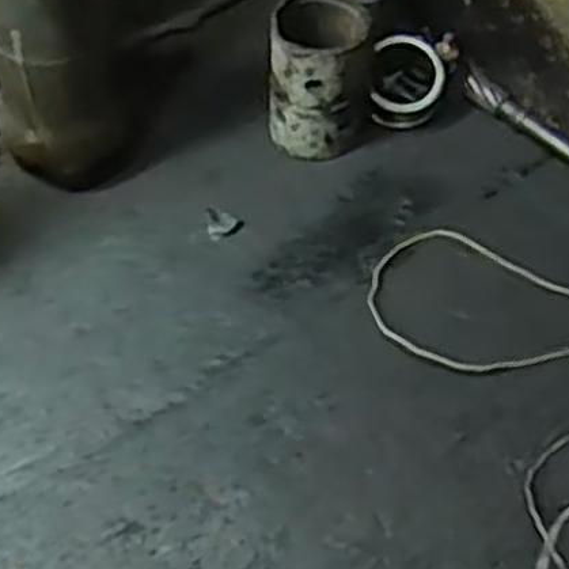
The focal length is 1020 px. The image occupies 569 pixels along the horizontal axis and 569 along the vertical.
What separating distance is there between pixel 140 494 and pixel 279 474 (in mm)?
80

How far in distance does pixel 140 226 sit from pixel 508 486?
0.300 metres

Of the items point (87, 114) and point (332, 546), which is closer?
point (332, 546)

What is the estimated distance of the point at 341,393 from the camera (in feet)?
2.100

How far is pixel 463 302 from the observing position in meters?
0.676

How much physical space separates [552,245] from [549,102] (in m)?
0.115

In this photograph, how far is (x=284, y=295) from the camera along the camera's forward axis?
2.245ft

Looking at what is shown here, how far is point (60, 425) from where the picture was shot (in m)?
0.628

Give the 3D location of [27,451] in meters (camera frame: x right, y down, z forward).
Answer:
(-0.149, 0.096, 0.619)

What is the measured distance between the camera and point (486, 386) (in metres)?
0.645

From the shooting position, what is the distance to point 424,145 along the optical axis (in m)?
0.776

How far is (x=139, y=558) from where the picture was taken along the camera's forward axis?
23.01 inches

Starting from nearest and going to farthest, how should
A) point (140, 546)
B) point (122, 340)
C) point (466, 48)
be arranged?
1. point (140, 546)
2. point (122, 340)
3. point (466, 48)

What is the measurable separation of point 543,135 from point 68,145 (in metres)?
0.344

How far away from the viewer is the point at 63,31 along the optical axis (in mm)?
614

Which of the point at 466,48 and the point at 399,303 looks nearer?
the point at 399,303

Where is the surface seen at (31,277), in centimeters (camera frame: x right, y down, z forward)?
(-16.6, -0.5, 68.8)

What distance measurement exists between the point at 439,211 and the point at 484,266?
0.059 meters

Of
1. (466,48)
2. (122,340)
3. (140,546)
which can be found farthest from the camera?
(466,48)

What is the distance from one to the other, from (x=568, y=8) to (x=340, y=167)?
0.199 m

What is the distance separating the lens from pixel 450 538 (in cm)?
59.0

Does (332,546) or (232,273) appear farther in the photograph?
(232,273)

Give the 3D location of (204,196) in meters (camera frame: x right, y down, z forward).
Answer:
(-0.057, -0.063, 0.725)
